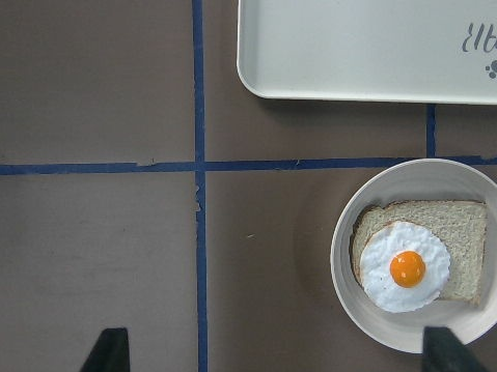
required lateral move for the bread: Right.
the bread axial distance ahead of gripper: 331 mm.
